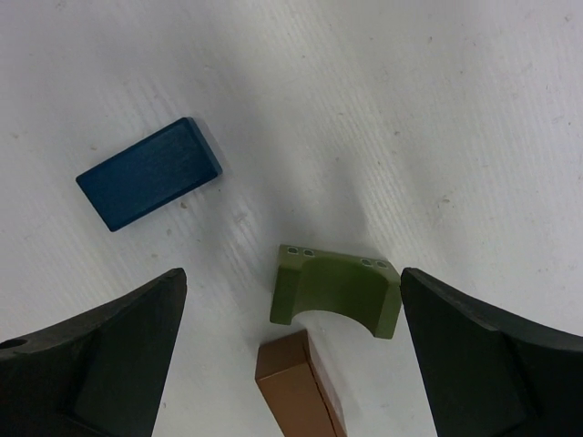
> How big is the blue block located at (148,173) along its longest side? Roughly is fine.
around 60 millimeters
> How wide is the blue block located at (148,173), so I know how far to open the claw? Roughly is fine.
around 28 millimeters
> What is the true 3D distance from the olive green arch block located at (337,293) to the brown block located at (301,387)? Roughly is fine.
around 49 millimeters
